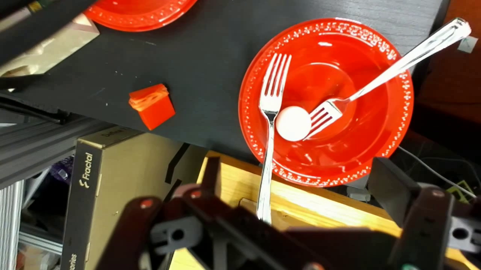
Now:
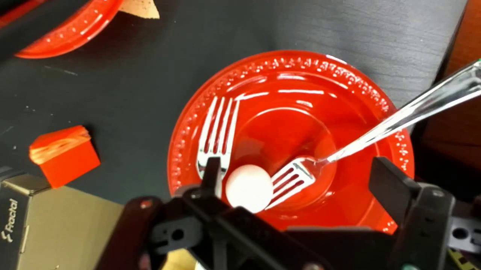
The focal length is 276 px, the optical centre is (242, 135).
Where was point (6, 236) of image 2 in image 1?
[84, 183]
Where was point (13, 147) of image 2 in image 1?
[105, 104]
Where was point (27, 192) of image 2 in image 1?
[100, 146]
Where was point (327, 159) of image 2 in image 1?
[350, 98]
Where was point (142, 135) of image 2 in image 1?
[207, 90]
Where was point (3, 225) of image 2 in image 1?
[80, 174]
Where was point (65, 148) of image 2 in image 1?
[155, 100]
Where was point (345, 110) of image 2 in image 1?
[364, 61]
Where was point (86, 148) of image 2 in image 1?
[166, 101]
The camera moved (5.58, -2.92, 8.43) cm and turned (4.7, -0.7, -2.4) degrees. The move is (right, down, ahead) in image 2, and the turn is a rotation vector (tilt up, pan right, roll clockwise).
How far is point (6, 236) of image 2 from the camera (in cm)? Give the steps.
In image 1: (84, 183)
Lens distortion: small
Corrected for the turn = (84, 183) rotated by (-4.7, 0.7, 2.4) degrees = (83, 200)
Disparity in x = 83 − 6 = 77 px
Pixels from centre = 83 − 242 = -159 px
Depth = (focal length × move right − pixels from centre × move ahead) / disparity = (276 × 5.58 − (-159) × 8.43) / 77 = (1540.08 − (-1340.37)) / 77 = 2880.45 / 77 = 37.4 cm
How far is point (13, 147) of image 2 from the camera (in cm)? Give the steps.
In image 1: (105, 104)
Lens distortion: small
Corrected for the turn = (105, 104) rotated by (-4.7, 0.7, 2.4) degrees = (111, 121)
Disparity in x = 111 − 13 = 98 px
Pixels from centre = 111 − 242 = -131 px
Depth = (focal length × move right − pixels from centre × move ahead) / disparity = (276 × 5.58 − (-131) × 8.43) / 98 = (1540.08 − (-1104.33)) / 98 = 2644.41 / 98 = 27.0 cm
